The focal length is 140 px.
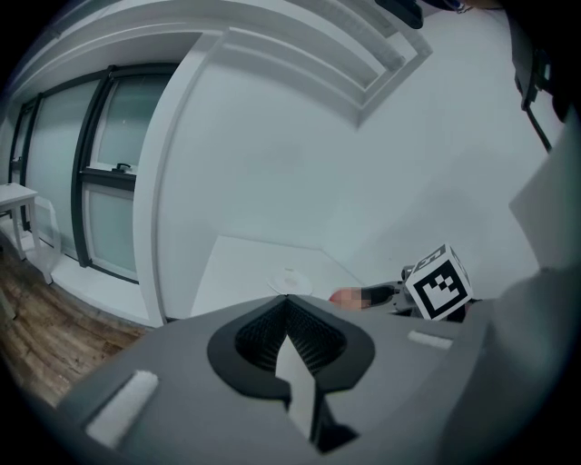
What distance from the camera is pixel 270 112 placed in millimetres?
530

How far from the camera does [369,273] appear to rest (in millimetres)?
515

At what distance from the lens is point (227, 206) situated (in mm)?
603

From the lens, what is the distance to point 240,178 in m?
0.58

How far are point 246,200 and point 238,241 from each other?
0.20 metres

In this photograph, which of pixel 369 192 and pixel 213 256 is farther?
pixel 369 192

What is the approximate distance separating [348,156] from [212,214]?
810mm

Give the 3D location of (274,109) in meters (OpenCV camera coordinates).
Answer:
(-0.072, -0.588, 0.532)

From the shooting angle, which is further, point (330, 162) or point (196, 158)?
point (330, 162)

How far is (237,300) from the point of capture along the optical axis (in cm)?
28.5

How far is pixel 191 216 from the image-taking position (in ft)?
1.83

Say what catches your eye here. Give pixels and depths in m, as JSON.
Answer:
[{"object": "small white plate", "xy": [289, 283], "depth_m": 0.402}]

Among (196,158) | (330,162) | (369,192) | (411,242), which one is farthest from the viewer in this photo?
(330,162)

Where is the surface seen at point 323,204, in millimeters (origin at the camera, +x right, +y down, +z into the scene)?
(194, -150, 760)

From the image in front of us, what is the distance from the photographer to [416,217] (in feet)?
1.26

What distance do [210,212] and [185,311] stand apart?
2.219 feet

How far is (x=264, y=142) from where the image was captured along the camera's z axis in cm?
56.9

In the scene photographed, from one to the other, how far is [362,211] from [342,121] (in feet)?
1.81
